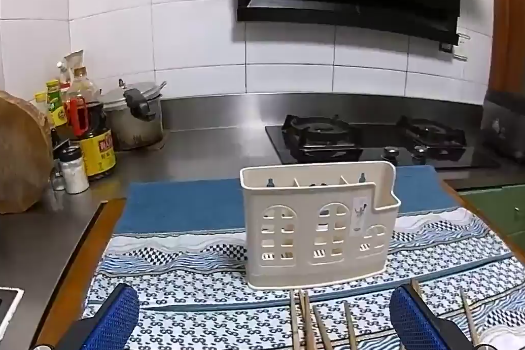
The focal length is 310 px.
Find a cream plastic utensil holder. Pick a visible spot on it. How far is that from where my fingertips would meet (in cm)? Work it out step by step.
Where the fingertips would meet: pixel (263, 280), depth ≈ 13.1 cm
Cream plastic utensil holder: pixel (318, 221), depth ≈ 34.5 cm
Ahead = object depth - fingertip depth = 34.5 - 13.1 = 21.4 cm
Right of the fingertips ≈ 6.0 cm
Down from the fingertips ≈ -0.9 cm
Total distance = √(ahead² + right² + down²) = √(21.4² + 6.0² + (-0.9)²) = 22.2 cm
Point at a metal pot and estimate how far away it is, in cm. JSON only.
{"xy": [132, 109], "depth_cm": 78.9}
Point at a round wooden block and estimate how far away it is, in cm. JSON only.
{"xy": [11, 128], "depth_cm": 48.3}
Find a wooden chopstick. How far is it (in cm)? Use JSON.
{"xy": [292, 306], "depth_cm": 35.6}
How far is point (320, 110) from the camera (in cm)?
112.5
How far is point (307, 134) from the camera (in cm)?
88.9
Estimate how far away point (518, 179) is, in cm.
80.7
